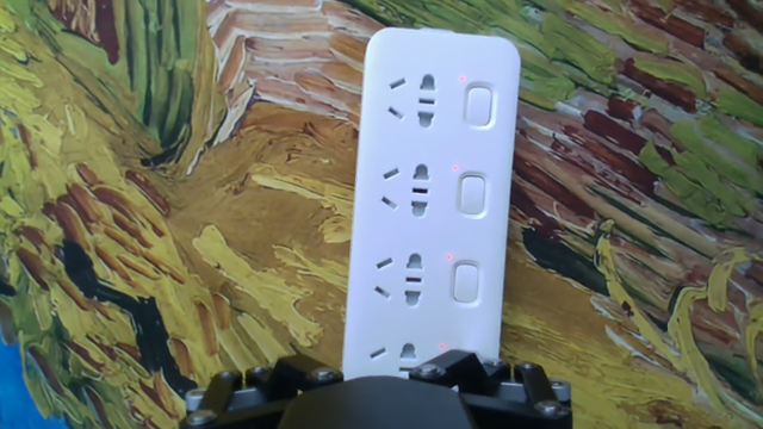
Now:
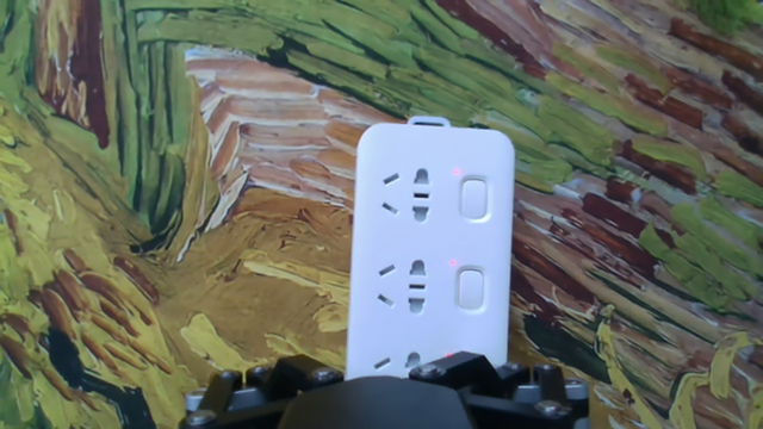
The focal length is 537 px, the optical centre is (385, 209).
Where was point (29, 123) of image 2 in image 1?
[40, 39]
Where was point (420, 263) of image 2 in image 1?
[423, 168]
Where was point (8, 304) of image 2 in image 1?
[24, 217]
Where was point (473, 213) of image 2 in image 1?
[478, 121]
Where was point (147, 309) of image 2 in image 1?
[158, 221]
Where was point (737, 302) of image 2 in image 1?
[735, 218]
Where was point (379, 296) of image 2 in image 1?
[383, 198]
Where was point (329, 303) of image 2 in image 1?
[334, 215]
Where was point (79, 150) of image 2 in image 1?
[89, 66]
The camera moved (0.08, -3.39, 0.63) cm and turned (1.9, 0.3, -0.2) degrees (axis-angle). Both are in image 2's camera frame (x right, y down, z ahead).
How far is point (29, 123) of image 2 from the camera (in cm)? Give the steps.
In image 1: (40, 39)
Lens distortion: small
With the camera's turn undone = (40, 39) rotated by (-1.9, -0.3, 0.2) degrees = (40, 57)
Parallax in y = 57 - 123 = -66 px
Pixels from centre = 57 - 209 = -152 px
Depth = (focal length * move down - pixels from centre * move ahead) / parallax = (537 * (-3.39) - (-152) * 0.63) / (-66) = (-1820.43 - (-95.76)) / (-66) = -1724.67 / (-66) = 26.1 cm
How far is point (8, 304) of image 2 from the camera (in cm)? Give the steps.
In image 1: (24, 217)
Lens distortion: small
With the camera's turn undone = (24, 217) rotated by (-1.9, -0.3, 0.2) degrees = (19, 234)
Parallax in y = 234 - 304 = -70 px
Pixels from centre = 234 - 209 = 25 px
Depth = (focal length * move down - pixels from centre * move ahead) / parallax = (537 * (-3.39) - 25 * 0.63) / (-70) = (-1820.43 - 15.75) / (-70) = -1836.18 / (-70) = 26.2 cm
